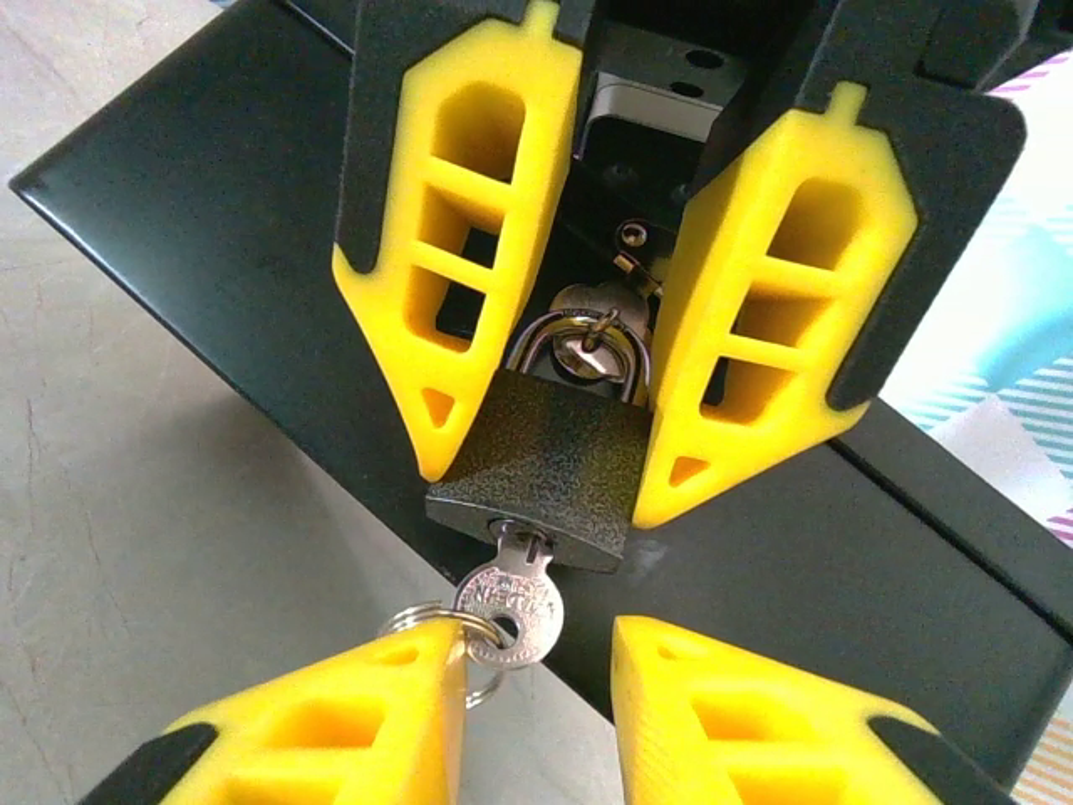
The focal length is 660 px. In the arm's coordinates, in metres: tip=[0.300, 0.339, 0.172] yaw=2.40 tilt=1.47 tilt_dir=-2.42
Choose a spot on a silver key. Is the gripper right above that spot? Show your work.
Silver key: pixel (515, 607)
Where the gripper would land: (521, 663)
Error right in the image ≈ -0.003 m
Error up in the image ≈ 0.008 m
Image right, in the arm's axes = (cos(yaw), sin(yaw)) = (cos(2.40), sin(2.40)) = (-0.737, 0.675)
Image up, in the arm's axes = (-sin(yaw), cos(yaw)) = (-0.675, -0.737)
Move = error right · image right + error up · image up = -0.003 · (-0.737, 0.675) + 0.008 · (-0.675, -0.737) = (-0.003, -0.008) m
New position = tip + move = (0.300, 0.339) + (-0.003, -0.008) = (0.297, 0.331) m
Distance to move = √((-0.003)² + (-0.008)²) = 0.009 m
Lined up (within 0.02 m)? 0.009 < 0.02, so yes
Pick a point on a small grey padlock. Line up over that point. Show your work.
Small grey padlock: pixel (545, 458)
Where the gripper would land: (521, 663)
Error right in the image ≈ -0.011 m (measured parallel to the ground, though from here the point appears right of the landing spot)
Error up in the image ≈ 0.024 m
Image right, in the arm's axes = (cos(yaw), sin(yaw)) = (cos(2.40), sin(2.40)) = (-0.737, 0.675)
Image up, in the arm's axes = (-sin(yaw), cos(yaw)) = (-0.675, -0.737)
Move = error right · image right + error up · image up = -0.011 · (-0.737, 0.675) + 0.024 · (-0.675, -0.737) = (-0.008, -0.025) m
New position = tip + move = (0.300, 0.339) + (-0.008, -0.025) = (0.292, 0.314) m
Distance to move = √((-0.008)² + (-0.025)²) = 0.026 m
Lined up to begin with (within 0.02 m)? 0.026 ≥ 0.02, so no
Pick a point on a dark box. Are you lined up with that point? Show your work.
Dark box: pixel (220, 254)
Where the gripper would land: (521, 663)
Error right in the image ≈ -0.067 m
Error up in the image ≈ 0.072 m
Image right, in the arm's axes = (cos(yaw), sin(yaw)) = (cos(2.40), sin(2.40)) = (-0.737, 0.675)
Image up, in the arm's axes = (-sin(yaw), cos(yaw)) = (-0.675, -0.737)
Move = error right · image right + error up · image up = -0.067 · (-0.737, 0.675) + 0.072 · (-0.675, -0.737) = (0.001, -0.098) m
New position = tip + move = (0.300, 0.339) + (0.001, -0.098) = (0.301, 0.241) m
Distance to move = √(0.001² + (-0.098)²) = 0.098 m
Lined up (within 0.02 m)? 0.098 ≥ 0.02, so no
